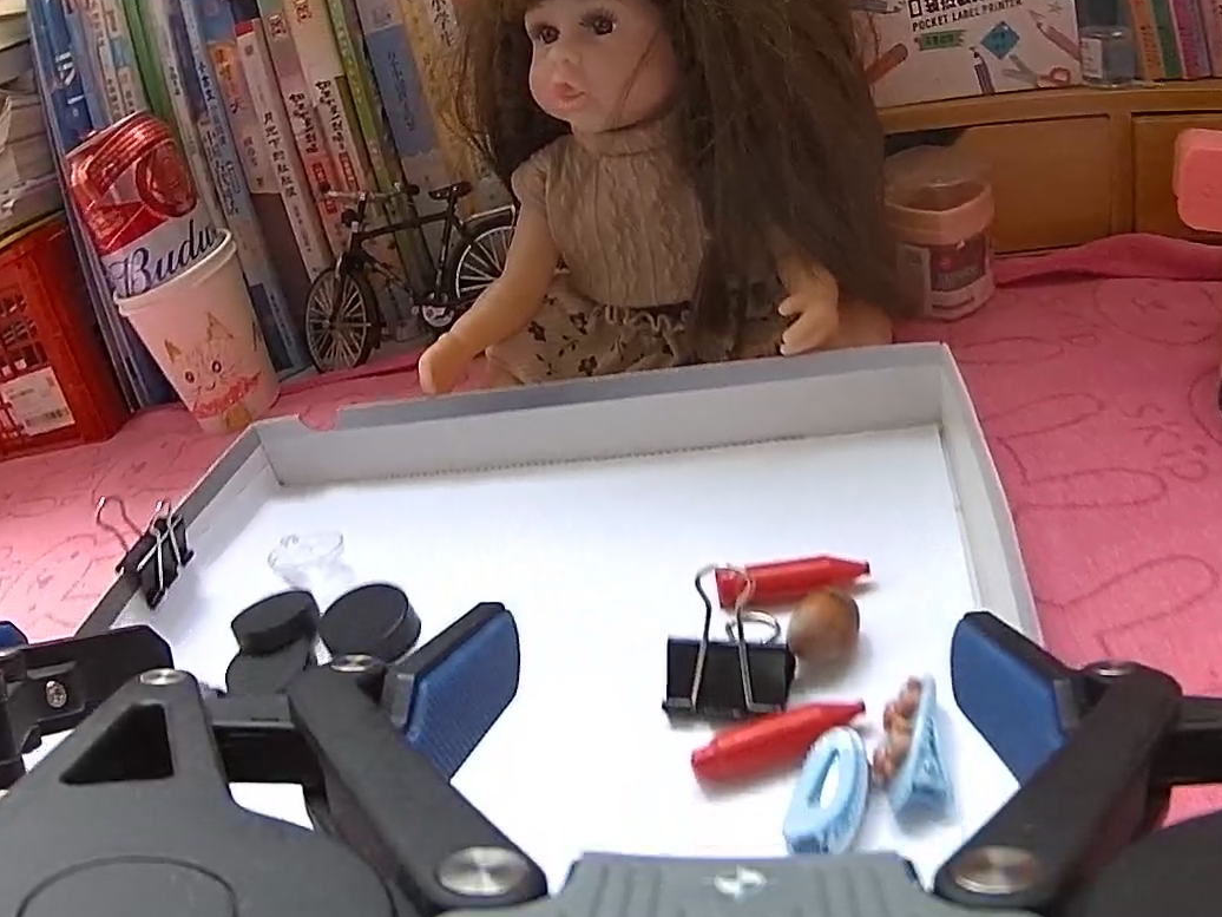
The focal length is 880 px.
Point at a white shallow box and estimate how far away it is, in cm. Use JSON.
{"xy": [579, 504], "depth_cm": 32.5}
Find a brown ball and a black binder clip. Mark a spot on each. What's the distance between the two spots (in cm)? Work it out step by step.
Brown ball: at (822, 633), depth ≈ 23.3 cm
Black binder clip: at (717, 680), depth ≈ 22.9 cm
Offset in the image plane ≈ 3.1 cm
Depth offset = 23.3 − 22.9 = 0.4 cm
Straight-line distance = √(offset in the image plane² + depth offset²) = √(3.1² + 0.4²) = 3.1 cm
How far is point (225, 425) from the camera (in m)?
0.444
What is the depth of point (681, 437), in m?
0.342
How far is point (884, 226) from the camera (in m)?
0.368
